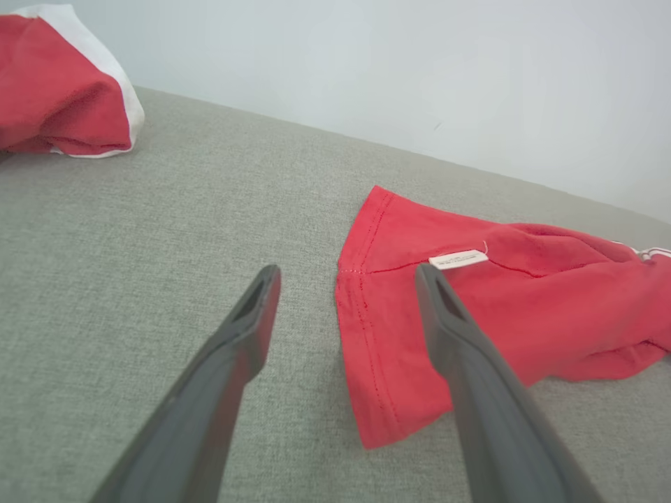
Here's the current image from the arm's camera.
From the camera, how far is the spot at (648, 443)?
18.7 centimetres
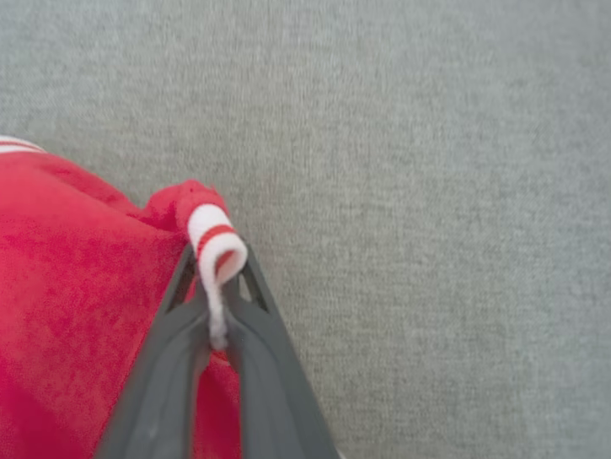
From the camera, how far is the spot at (377, 453)?
12.7 centimetres
